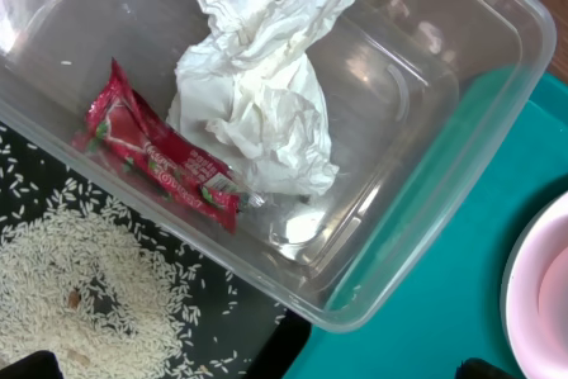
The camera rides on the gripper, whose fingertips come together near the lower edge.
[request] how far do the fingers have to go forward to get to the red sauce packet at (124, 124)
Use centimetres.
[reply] about 18.8 cm
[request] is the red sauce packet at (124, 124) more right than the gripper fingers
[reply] no
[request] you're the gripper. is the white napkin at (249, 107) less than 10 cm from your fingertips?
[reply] no
